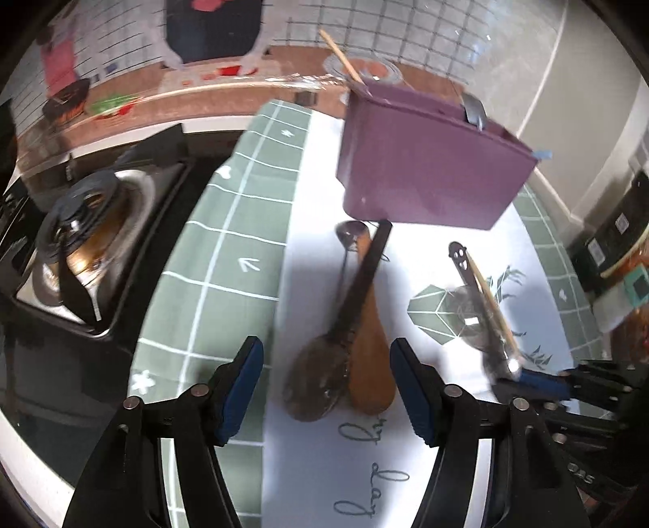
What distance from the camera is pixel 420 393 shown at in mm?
73

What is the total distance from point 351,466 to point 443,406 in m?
0.081

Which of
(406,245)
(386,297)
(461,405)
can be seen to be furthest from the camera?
(406,245)

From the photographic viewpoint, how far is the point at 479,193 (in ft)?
0.619

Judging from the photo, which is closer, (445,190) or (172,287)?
(172,287)

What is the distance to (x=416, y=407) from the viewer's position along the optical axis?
0.073 meters

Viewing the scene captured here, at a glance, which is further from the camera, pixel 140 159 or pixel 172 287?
pixel 140 159

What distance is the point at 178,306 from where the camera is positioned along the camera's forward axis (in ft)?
0.444

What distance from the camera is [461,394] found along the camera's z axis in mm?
66

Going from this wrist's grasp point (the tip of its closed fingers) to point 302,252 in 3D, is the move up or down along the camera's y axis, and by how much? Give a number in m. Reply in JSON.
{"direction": "up", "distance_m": 0.052}

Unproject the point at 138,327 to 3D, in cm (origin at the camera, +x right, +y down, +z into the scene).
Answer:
(-12.5, 3.5, 12.9)

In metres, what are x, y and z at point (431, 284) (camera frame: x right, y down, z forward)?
(0.084, 0.007, 0.186)

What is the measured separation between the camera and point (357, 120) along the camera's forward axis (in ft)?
0.496

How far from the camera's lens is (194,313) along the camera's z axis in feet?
0.452

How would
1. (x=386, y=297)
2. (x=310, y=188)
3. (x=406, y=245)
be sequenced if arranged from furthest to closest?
(x=310, y=188) > (x=406, y=245) > (x=386, y=297)

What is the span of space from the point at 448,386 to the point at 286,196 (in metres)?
0.195

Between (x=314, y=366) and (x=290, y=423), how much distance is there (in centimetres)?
3.6

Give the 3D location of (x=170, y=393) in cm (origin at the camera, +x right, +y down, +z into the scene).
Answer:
(-8.4, 6.4, 10.5)

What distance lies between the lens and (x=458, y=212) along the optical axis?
0.209 metres

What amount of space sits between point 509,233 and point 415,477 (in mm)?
280

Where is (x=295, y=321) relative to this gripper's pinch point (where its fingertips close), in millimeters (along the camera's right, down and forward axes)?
(-19, -5, 25)

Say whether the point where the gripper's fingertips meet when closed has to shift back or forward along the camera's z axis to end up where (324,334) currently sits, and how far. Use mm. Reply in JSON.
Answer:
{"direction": "forward", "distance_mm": 22}

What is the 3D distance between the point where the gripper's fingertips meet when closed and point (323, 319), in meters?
0.029

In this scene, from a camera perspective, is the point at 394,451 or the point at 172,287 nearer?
the point at 394,451

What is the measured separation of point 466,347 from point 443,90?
14.74 inches

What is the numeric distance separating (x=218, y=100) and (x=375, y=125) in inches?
12.09

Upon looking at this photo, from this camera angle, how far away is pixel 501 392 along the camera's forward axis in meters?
0.131
